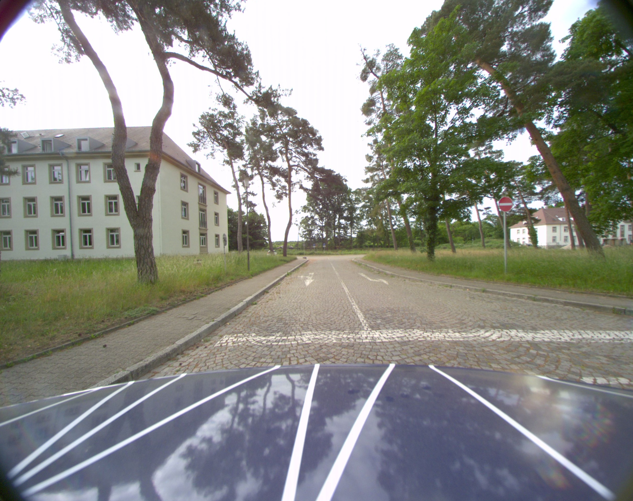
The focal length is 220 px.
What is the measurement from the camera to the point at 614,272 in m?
6.54

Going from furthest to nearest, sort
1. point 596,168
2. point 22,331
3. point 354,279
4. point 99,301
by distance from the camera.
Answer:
point 596,168 > point 354,279 > point 99,301 > point 22,331

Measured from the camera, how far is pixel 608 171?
1440 cm

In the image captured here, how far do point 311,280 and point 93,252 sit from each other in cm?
2675

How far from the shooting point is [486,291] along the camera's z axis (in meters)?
7.83

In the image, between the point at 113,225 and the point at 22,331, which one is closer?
the point at 22,331

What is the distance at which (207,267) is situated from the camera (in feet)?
29.9

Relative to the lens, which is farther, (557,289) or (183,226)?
(183,226)

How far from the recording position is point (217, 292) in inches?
323

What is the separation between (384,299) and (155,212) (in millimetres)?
25877

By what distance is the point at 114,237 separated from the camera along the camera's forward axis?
25.2m

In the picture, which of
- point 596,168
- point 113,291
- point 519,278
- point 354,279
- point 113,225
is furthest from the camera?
point 113,225

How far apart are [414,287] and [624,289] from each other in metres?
5.48

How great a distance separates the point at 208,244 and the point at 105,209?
11764 mm

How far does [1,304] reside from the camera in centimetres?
610

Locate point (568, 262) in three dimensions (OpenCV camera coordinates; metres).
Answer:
(8.28, 0.32, 7.35)

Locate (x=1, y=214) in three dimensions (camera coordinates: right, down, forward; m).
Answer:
(-34.30, -4.15, 24.08)

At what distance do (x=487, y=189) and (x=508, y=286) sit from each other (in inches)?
245

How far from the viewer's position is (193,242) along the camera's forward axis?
2929 cm

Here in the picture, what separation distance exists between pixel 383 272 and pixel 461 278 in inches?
203

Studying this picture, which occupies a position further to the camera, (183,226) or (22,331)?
(183,226)

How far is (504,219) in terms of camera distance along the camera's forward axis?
46743 mm

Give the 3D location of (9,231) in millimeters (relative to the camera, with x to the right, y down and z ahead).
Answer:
(-33304, -2299, 24048)
